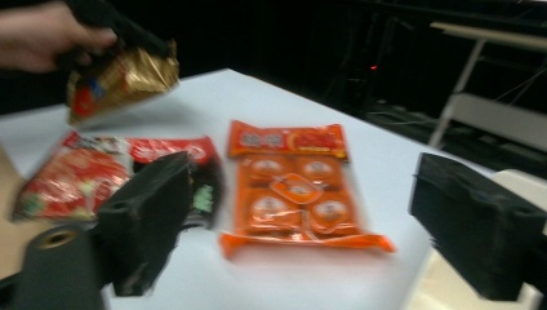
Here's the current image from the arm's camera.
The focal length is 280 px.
Say the depth of the crinkled gold foil snack packet at (133, 74).
=> about 40.8 cm
How wide does the crinkled gold foil snack packet at (133, 74) measure?
=> about 8.2 cm
The crinkled gold foil snack packet at (133, 74) length?
=> about 18.5 cm
